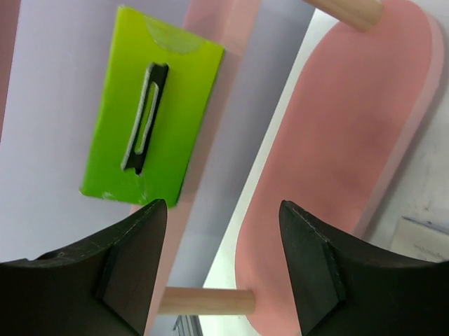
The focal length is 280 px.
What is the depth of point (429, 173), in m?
0.22
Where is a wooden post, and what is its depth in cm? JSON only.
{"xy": [179, 301], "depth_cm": 30.8}
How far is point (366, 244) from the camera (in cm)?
8.5
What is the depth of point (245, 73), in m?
0.47
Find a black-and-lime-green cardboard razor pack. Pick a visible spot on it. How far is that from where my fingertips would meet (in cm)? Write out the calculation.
Where the fingertips would meet: at (217, 201), depth: about 14.9 cm
Black-and-lime-green cardboard razor pack: at (163, 66), depth: about 12.9 cm
Forward = object depth - fingertip depth = 12.9 - 14.9 = -2.0 cm
Right of the fingertips: about -2.5 cm
Down from the fingertips: about -6.6 cm
Total distance = sqrt(forward^2 + right^2 + down^2) = sqrt((-2.0)^2 + (-2.5)^2 + (-6.6)^2) = 7.3 cm
